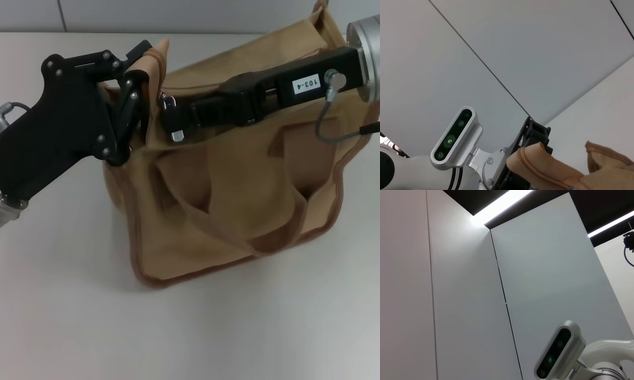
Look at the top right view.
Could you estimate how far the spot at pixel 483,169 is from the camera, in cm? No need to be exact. 32
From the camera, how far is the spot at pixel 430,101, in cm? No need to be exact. 79
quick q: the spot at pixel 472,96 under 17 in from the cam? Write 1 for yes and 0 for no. 0
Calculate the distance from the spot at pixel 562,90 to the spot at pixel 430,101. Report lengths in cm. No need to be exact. 44
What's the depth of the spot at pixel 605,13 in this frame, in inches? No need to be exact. 30
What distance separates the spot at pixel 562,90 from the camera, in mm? 828
